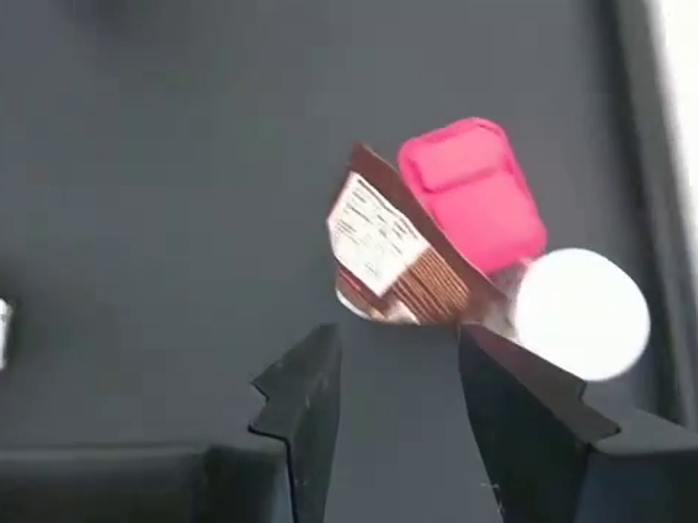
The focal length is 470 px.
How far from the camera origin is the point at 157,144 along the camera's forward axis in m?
0.291

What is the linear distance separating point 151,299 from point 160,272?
1.7 centimetres

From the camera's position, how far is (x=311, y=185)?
0.287m

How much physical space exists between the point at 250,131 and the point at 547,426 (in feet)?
0.867

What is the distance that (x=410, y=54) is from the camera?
11.74 inches

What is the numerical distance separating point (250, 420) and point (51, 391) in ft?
0.871

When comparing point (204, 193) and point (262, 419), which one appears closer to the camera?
point (262, 419)

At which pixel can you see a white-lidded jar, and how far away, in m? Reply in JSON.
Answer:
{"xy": [582, 314], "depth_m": 0.173}

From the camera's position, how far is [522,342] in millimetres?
176

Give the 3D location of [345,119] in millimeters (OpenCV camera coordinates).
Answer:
(-2, -88, 292)

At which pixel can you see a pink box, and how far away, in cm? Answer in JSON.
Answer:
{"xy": [471, 183], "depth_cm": 20.2}

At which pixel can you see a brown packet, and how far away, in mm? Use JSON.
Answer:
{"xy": [387, 262], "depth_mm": 202}

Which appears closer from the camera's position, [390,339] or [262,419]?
[262,419]

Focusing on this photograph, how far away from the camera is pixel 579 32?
11.78 inches

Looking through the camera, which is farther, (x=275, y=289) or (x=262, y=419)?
(x=275, y=289)

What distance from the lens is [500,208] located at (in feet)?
0.655

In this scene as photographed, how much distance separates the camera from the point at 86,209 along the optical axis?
11.23 inches

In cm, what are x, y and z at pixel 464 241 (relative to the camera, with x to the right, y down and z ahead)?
(4.9, -0.8, 19.9)

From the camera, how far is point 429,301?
193mm

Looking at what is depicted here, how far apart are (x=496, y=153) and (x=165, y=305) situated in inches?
7.89
